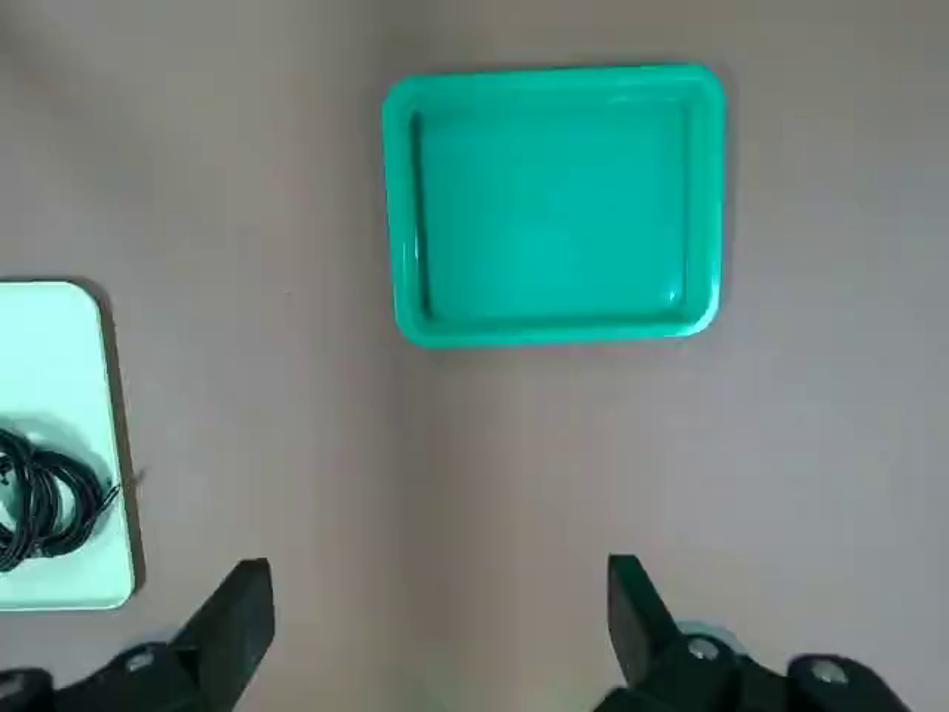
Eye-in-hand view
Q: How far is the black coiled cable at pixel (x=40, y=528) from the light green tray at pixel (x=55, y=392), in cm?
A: 14.7 cm
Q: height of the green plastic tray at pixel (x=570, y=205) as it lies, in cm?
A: 2.7 cm
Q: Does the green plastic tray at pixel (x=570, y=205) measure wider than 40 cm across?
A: No
